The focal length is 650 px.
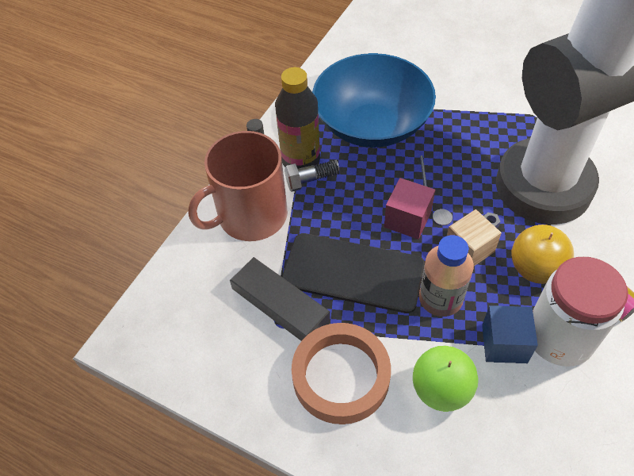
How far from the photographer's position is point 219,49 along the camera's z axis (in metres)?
2.143

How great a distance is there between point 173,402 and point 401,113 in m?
0.489

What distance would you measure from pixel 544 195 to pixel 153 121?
144.1 cm

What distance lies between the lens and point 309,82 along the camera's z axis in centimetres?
95.4

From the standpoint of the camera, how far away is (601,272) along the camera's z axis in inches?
24.77

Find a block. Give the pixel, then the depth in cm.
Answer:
[476,235], 74.2 cm

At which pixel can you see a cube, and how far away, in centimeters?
(509, 334), 66.8 centimeters

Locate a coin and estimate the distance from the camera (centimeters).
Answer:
(442, 216), 80.7 centimeters

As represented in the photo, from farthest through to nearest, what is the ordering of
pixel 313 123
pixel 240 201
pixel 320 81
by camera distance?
pixel 320 81
pixel 313 123
pixel 240 201

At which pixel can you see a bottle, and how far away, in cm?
[297,120], 77.8 cm

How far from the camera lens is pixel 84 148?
191.1cm

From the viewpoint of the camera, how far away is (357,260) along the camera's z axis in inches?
30.22

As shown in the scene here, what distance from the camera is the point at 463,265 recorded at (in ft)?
2.191

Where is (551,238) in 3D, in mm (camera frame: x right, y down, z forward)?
(256, 0, 712)

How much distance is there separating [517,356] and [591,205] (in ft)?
0.808

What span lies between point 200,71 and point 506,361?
1.644m

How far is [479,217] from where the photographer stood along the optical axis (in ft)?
2.478

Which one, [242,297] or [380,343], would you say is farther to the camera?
[242,297]

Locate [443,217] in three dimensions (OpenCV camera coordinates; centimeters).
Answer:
(15.6, -2.5, 80.6)

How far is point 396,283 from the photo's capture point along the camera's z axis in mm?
748

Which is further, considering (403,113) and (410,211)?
(403,113)
